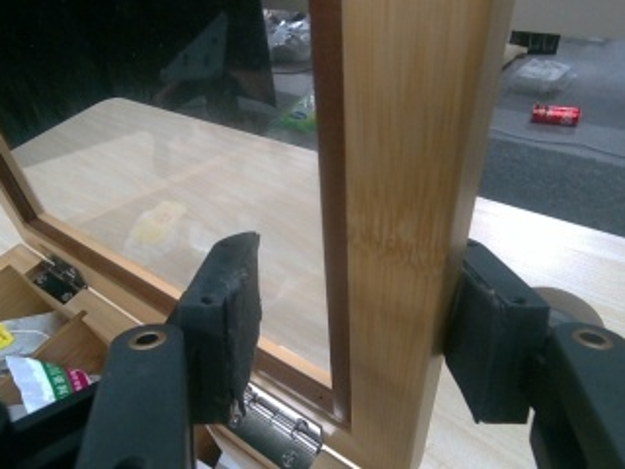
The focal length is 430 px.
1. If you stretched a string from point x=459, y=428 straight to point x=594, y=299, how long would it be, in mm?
Around 114mm, point to point.
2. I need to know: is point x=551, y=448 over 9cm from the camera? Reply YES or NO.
NO
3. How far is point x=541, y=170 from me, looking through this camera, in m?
Estimated at 1.264m.
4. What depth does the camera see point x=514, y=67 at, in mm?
Approximately 1709mm.
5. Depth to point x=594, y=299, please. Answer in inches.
9.6in or so.
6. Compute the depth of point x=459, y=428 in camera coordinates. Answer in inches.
8.0in from the camera.
